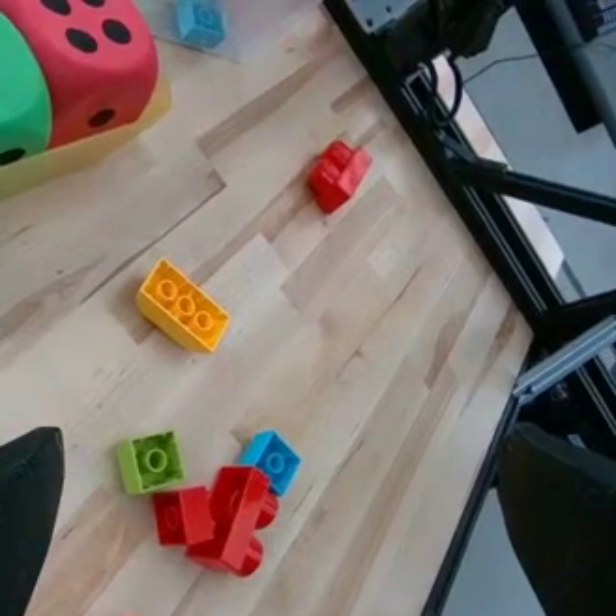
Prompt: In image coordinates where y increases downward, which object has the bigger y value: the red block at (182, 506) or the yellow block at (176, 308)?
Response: the red block

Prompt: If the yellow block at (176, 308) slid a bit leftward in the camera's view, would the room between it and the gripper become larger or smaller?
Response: larger

